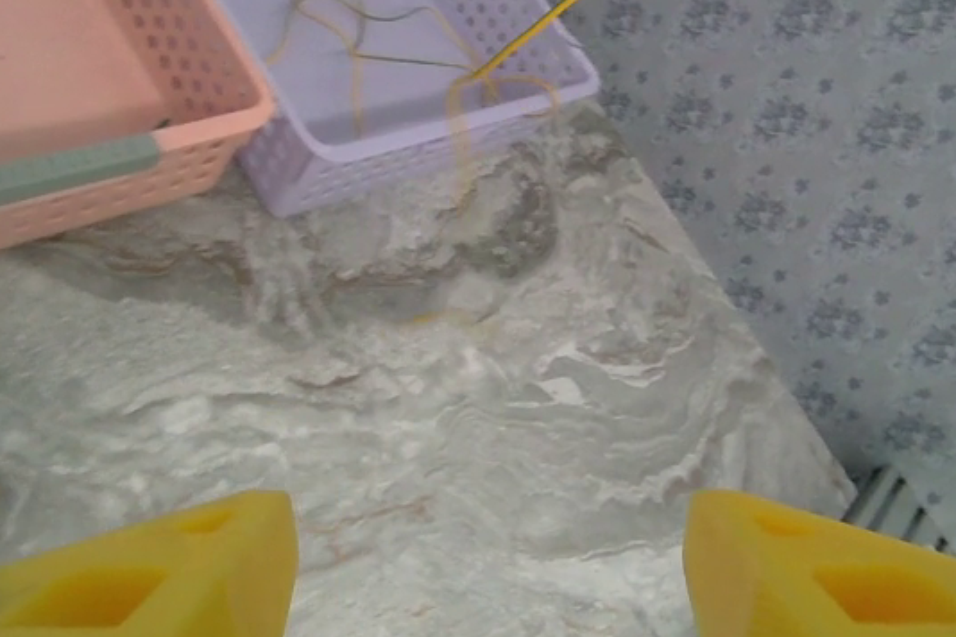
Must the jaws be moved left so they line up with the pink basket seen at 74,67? Yes
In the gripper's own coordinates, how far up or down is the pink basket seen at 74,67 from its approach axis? Up 0.2 inches
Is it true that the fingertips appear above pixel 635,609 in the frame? Yes
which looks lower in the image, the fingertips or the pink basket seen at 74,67 The fingertips
